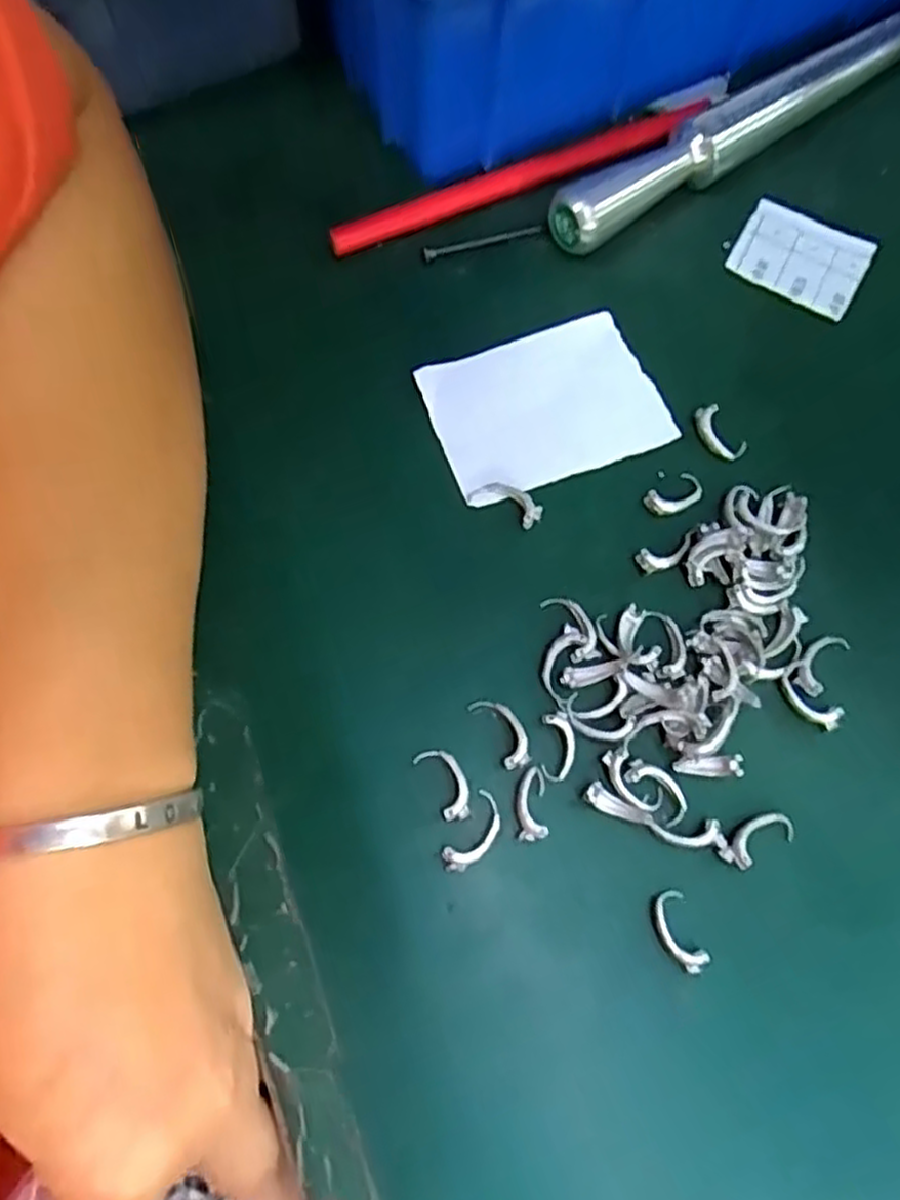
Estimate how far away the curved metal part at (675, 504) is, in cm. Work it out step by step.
Edge pixels: (647, 511), (700, 484)
Actual span ≈ 1.9 cm
Span in pixels = √((700 − 647)² + (511 − 484)²) = 59 px
Focal length ≈ 790 px
Distance from the camera = focal length × actual span / span in pixels = 790 × 1.9 / 59 = 25.4 cm
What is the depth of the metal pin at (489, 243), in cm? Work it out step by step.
Edge pixels: (421, 257), (543, 225)
Actual span ≈ 4.5 cm
Span in pixels = √((543 − 421)² + (257 − 225)²) = 126 px
Distance from the camera = focal length × actual span / span in pixels = 790 × 4.5 / 126 = 28.2 cm
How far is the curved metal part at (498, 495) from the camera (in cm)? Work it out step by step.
Edge pixels: (474, 490), (540, 520)
Actual span ≈ 2.3 cm
Span in pixels = √((540 − 474)² + (520 − 490)²) = 72 px
Distance from the camera = focal length × actual span / span in pixels = 790 × 2.3 / 72 = 25.2 cm
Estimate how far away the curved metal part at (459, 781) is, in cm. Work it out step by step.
Edge pixels: (428, 750), (465, 819)
Actual span ≈ 2.3 cm
Span in pixels = √((465 − 428)² + (819 − 750)²) = 78 px
Distance from the camera = focal length × actual span / span in pixels = 790 × 2.3 / 78 = 23.3 cm
